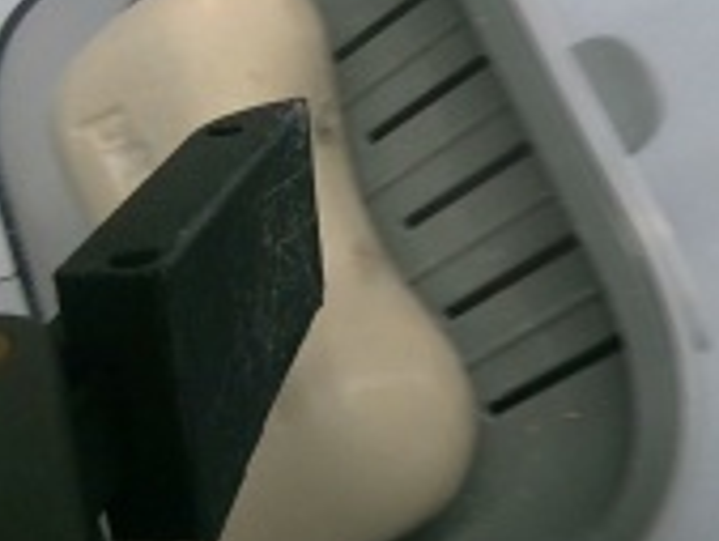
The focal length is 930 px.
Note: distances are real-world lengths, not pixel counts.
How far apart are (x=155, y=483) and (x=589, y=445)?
0.08m

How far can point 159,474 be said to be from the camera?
82mm

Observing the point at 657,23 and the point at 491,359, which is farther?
the point at 657,23

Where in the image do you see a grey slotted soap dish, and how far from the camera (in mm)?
[550, 236], 148 mm

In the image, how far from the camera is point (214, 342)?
0.278 ft

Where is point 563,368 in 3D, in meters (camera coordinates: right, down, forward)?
(0.032, 0.016, 0.145)

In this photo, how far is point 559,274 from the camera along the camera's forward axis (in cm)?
14.7

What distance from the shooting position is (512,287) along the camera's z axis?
0.488 ft

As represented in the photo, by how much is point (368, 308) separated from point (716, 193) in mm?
83

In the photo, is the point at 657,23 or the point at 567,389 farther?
the point at 657,23

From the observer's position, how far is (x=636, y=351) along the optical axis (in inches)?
5.46

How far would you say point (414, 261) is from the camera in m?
0.15

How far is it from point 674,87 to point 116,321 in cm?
14.4

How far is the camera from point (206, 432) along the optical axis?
0.08 m

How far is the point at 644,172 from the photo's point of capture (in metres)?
0.18

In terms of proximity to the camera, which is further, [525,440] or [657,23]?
[657,23]

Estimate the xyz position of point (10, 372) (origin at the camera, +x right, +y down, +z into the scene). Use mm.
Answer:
(-25, 7, 77)

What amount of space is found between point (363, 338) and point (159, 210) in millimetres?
61
